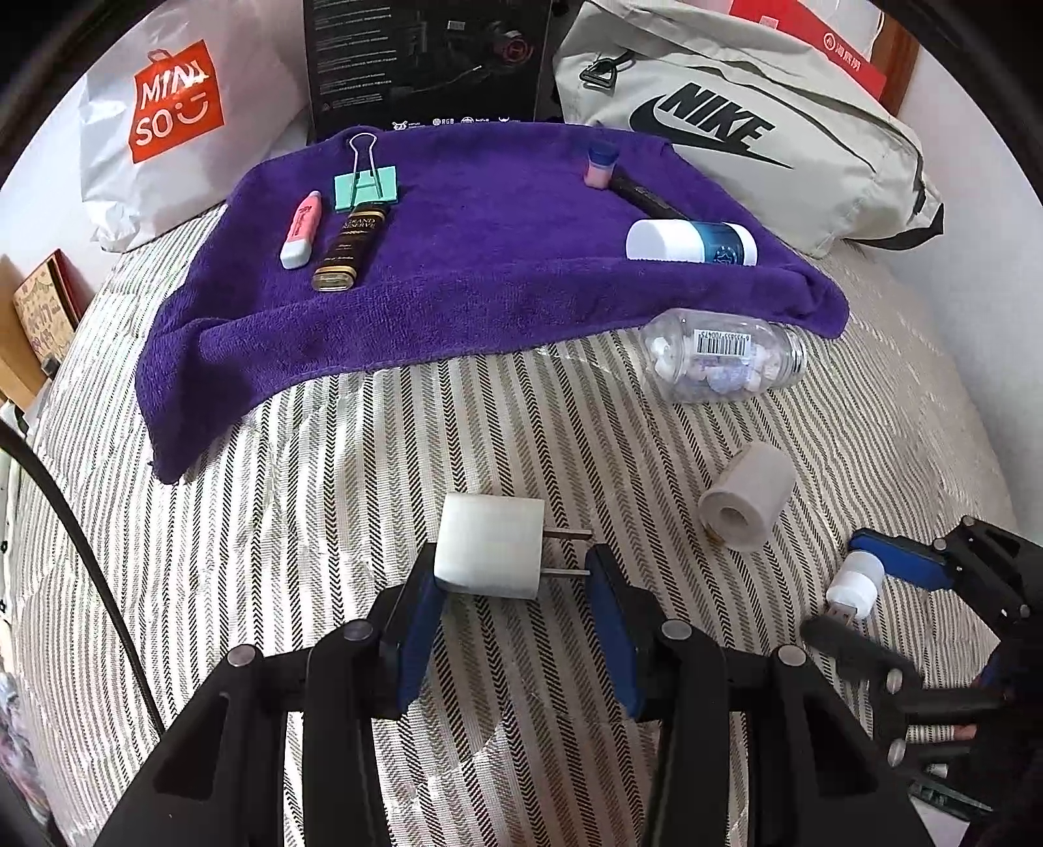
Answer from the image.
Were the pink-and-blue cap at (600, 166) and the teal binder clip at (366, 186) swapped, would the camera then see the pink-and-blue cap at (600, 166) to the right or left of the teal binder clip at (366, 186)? left
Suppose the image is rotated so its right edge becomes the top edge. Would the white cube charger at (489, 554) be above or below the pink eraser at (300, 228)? above
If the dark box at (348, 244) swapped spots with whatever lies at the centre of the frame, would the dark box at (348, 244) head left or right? right
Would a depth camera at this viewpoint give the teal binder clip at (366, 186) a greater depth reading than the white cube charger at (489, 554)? yes
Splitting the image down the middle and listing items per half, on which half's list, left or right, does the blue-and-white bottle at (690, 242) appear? right
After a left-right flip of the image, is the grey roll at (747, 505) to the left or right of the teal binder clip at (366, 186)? left
